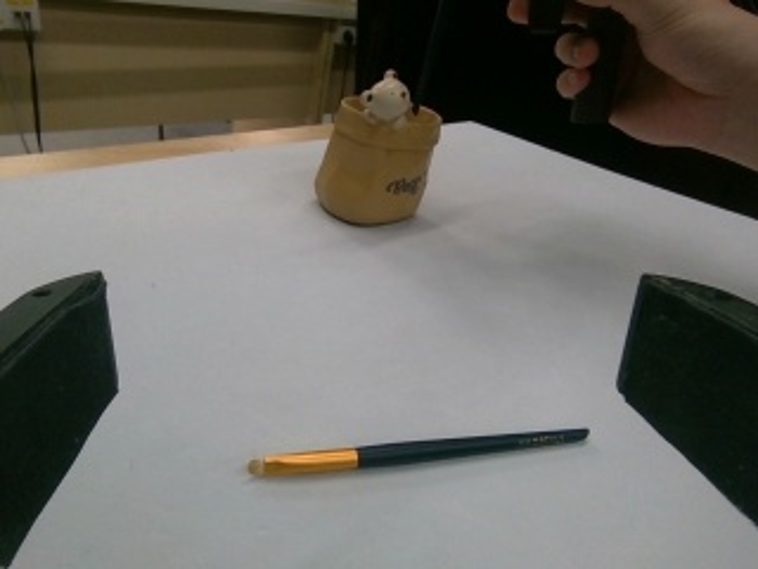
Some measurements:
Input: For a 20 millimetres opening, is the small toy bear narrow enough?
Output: no
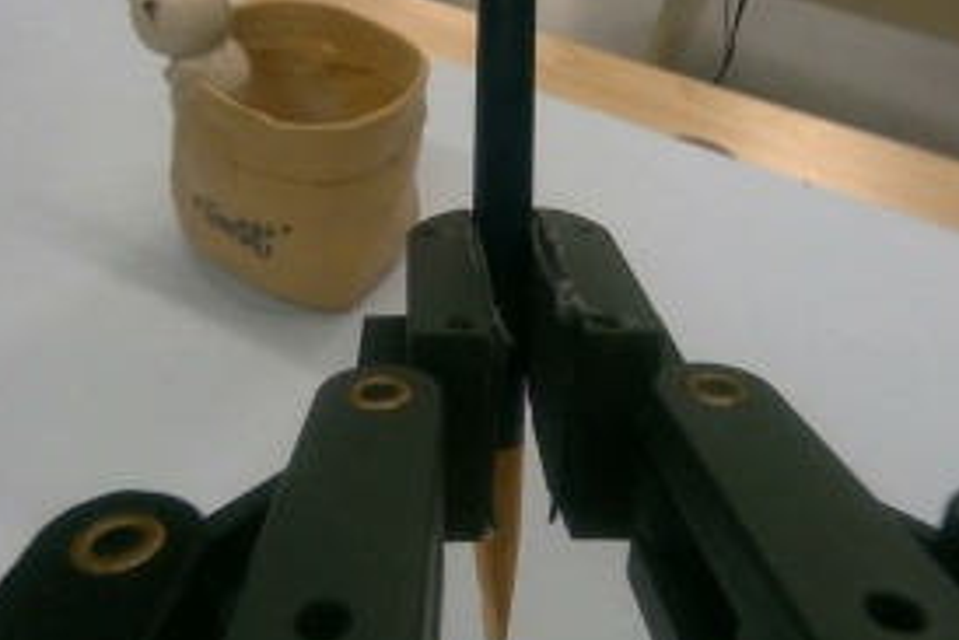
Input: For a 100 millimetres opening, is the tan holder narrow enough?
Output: yes
